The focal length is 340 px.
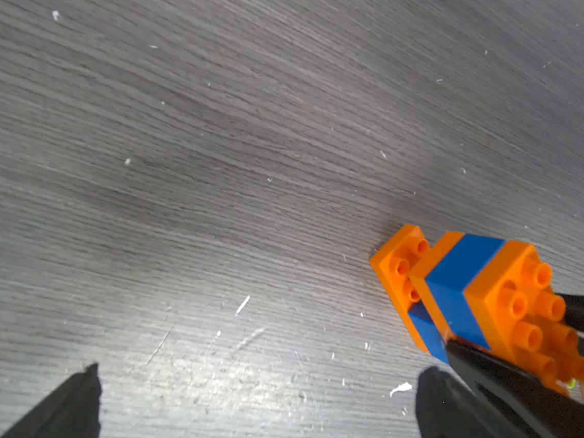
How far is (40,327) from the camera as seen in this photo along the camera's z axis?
0.410ft

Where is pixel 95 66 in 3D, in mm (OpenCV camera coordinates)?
(-79, -57, 126)

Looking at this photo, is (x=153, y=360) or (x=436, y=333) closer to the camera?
(x=153, y=360)

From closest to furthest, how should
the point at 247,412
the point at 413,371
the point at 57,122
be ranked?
1. the point at 57,122
2. the point at 247,412
3. the point at 413,371

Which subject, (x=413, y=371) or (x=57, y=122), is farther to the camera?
(x=413, y=371)

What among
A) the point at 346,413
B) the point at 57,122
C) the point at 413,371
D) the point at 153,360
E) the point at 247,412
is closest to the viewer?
the point at 57,122

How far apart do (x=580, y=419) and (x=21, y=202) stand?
0.674 feet

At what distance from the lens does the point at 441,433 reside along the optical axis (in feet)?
0.312

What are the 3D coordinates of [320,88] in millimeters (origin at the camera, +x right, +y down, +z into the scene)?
(14, -62, 174)

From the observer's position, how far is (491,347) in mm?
153

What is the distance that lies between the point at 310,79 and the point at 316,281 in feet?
0.313

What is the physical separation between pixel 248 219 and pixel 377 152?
81mm

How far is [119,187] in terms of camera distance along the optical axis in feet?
0.440

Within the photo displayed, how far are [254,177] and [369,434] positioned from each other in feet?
0.496

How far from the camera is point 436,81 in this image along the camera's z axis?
0.682ft

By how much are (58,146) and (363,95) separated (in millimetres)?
147

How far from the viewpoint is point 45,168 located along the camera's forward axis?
0.397 feet

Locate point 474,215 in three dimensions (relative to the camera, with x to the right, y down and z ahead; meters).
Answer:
(0.112, -0.003, 0.231)

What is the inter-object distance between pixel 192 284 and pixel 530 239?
0.760 ft

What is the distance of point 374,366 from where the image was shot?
204mm

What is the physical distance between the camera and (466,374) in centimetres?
16.1

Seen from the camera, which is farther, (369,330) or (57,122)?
(369,330)

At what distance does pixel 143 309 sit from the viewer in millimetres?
143
